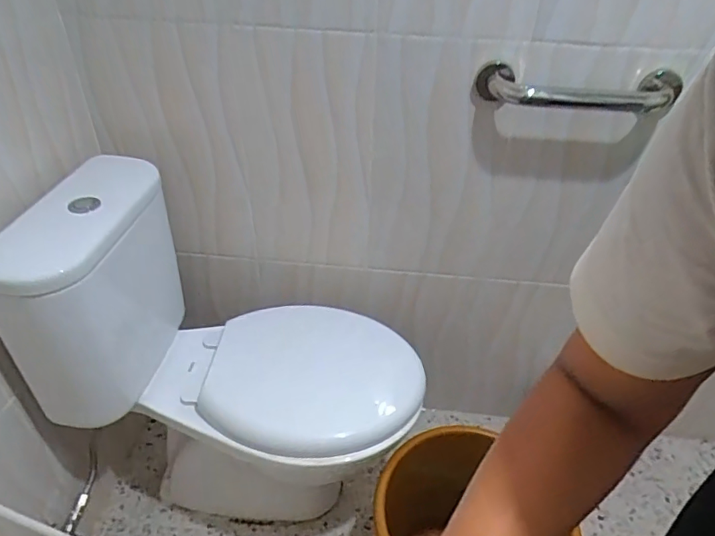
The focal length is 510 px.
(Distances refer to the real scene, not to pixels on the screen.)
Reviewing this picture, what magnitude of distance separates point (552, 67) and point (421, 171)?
36.1 centimetres

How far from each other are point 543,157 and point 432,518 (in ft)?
2.71

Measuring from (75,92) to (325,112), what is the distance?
0.55m

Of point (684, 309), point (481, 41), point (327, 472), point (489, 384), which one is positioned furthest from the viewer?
point (489, 384)

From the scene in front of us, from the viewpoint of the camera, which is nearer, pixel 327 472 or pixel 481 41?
pixel 481 41

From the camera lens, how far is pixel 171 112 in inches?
52.01

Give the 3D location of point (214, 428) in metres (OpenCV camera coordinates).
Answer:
(-0.263, 0.295, 0.946)

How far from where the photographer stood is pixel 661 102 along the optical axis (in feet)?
2.68

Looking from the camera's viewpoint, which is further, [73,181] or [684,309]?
[73,181]

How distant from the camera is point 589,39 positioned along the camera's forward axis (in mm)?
815

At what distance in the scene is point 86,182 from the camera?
0.88m

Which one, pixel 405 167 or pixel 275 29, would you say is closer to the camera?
pixel 275 29

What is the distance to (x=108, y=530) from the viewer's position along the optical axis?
1.19 m

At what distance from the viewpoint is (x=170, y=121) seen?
1360 mm

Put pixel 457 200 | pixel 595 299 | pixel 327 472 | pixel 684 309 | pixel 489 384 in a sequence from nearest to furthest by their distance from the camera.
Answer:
1. pixel 684 309
2. pixel 595 299
3. pixel 327 472
4. pixel 457 200
5. pixel 489 384

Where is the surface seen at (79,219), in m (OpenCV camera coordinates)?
(-0.457, -0.080, 0.845)

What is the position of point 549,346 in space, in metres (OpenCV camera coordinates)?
(0.508, 0.206, 1.356)

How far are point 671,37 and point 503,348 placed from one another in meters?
0.81

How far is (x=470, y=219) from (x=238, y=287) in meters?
0.57

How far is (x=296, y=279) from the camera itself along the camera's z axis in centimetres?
122.8

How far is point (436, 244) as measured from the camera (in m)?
1.14

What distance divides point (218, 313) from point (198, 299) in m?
0.06

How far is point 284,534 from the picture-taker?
1.20 m
